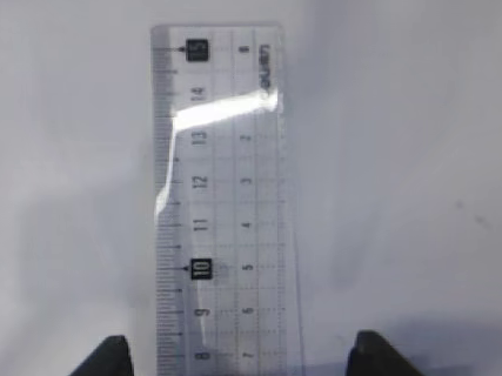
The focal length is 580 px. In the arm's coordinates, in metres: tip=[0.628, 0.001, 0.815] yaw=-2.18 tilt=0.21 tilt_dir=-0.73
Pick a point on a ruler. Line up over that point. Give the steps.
Ruler: at (219, 264)
Where the gripper would land: (233, 320)
Gap right in the image ≈ -0.003 m
Gap up in the image ≈ 0.014 m
Image right, in the arm's axes = (cos(yaw), sin(yaw)) = (cos(-2.18), sin(-2.18)) = (-0.572, -0.820)
Image up, in the arm's axes = (-sin(yaw), cos(yaw)) = (0.820, -0.572)
Move = gap right · image right + gap up · image up = -0.003 · (-0.572, -0.820) + 0.014 · (0.820, -0.572) = (0.013, -0.006) m
New position = tip + move = (0.628, 0.001) + (0.013, -0.006) = (0.641, -0.005) m
Distance to move = √(0.013² + (-0.006)²) = 0.014 m
Lined up to begin with (within 0.02 m)? 0.014 < 0.02, so yes
